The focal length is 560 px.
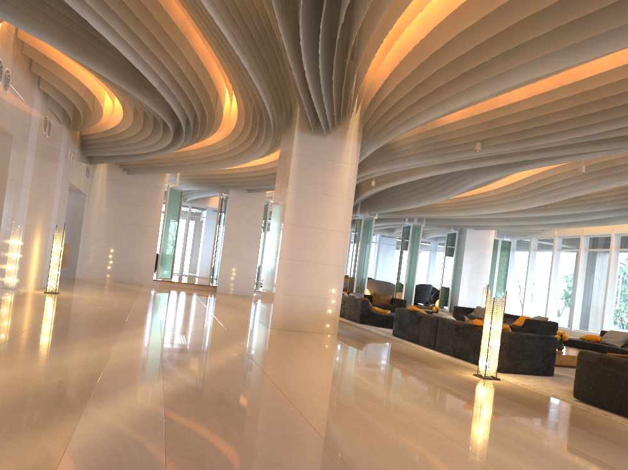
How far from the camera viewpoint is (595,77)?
23.4ft

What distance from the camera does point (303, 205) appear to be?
33.2ft

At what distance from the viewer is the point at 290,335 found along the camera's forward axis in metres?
9.25

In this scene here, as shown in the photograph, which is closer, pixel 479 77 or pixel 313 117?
pixel 479 77

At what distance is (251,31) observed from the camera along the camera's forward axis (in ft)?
21.9

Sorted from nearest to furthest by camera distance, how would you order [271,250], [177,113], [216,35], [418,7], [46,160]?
[418,7] → [216,35] → [177,113] → [271,250] → [46,160]

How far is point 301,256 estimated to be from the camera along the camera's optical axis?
10.1 m

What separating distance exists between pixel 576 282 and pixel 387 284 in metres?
7.49

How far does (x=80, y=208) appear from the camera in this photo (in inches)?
702

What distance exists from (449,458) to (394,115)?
637cm

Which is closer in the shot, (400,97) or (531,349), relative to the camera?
(531,349)

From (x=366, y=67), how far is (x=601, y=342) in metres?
8.02

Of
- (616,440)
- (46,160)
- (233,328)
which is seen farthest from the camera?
(46,160)

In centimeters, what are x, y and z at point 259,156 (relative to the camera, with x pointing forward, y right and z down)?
(1283, -122, -176)

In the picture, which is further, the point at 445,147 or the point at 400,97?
the point at 445,147

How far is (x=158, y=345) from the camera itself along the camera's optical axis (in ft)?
21.6

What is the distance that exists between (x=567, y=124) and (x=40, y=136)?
914 cm

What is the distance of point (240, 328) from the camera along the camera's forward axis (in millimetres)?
9394

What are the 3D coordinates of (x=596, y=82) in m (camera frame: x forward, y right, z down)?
(7.09, 3.57, -1.92)

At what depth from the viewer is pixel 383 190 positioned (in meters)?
18.3

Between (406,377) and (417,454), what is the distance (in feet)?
9.72

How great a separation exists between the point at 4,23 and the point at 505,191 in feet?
38.3

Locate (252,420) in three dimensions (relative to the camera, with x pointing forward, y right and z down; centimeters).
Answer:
(386, -43, 129)
